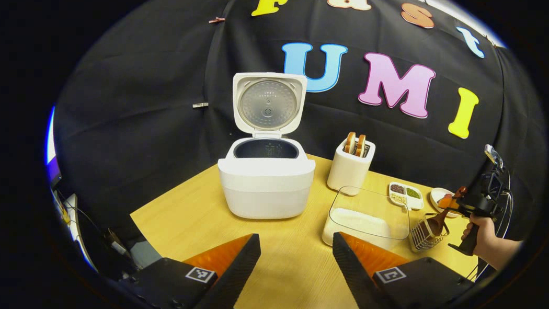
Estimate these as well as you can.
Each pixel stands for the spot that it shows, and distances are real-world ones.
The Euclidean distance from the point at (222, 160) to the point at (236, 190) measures 0.084 metres.
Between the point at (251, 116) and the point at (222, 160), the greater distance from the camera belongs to the point at (251, 116).
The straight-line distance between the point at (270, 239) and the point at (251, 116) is 0.441 metres.
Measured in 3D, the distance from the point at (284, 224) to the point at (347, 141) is 0.356 metres.
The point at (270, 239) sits 0.371 metres from the camera.
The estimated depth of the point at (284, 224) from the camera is 0.420 metres.
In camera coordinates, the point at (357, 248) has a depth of 0.099 metres.
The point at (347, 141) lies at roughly 0.511 metres from the camera.
